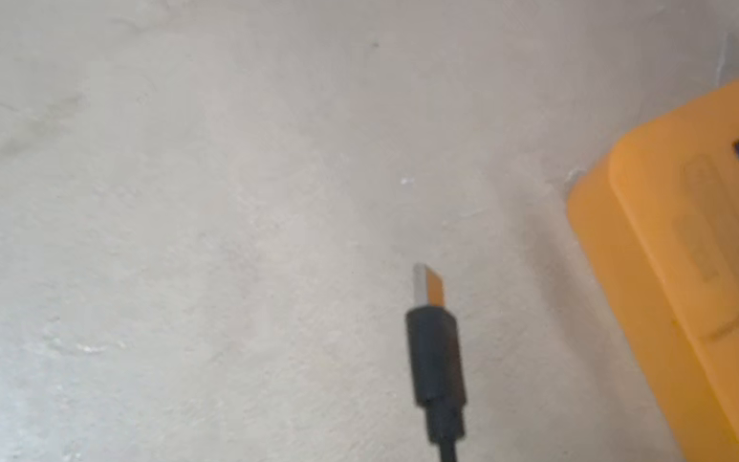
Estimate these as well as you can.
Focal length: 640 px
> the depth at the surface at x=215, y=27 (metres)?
0.177
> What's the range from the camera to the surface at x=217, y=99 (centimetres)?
17.3
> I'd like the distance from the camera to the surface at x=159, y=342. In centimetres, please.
16.0
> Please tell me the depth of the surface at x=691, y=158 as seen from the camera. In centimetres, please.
13.7
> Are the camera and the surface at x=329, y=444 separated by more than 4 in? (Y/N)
Y
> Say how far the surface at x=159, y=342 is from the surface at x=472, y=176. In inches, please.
3.4
